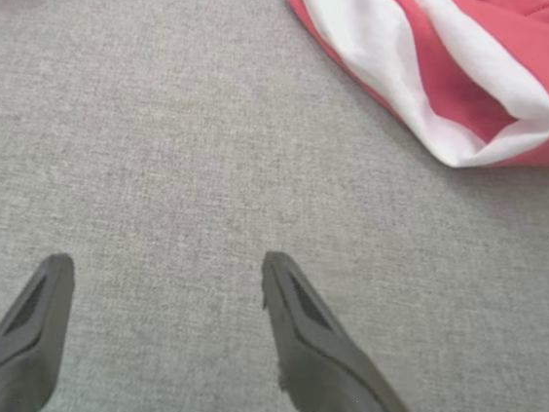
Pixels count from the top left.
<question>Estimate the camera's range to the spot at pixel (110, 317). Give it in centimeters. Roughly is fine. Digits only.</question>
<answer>12</answer>
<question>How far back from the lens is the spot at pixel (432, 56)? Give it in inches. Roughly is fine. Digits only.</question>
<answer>8</answer>
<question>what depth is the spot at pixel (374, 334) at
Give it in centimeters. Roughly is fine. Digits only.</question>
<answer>14</answer>
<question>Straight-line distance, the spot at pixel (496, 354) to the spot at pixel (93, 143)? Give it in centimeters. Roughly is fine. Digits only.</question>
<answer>14</answer>
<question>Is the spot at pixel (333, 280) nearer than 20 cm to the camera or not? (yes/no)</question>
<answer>yes</answer>
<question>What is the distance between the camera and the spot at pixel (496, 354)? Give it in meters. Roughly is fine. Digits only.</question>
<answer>0.15</answer>
